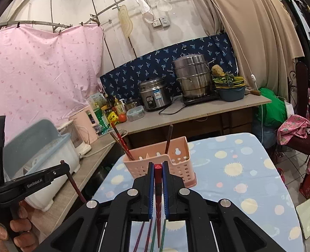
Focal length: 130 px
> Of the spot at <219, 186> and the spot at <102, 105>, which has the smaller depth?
spot at <219, 186>
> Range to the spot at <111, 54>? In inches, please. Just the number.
52.6
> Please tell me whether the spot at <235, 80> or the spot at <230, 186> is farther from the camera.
spot at <235, 80>
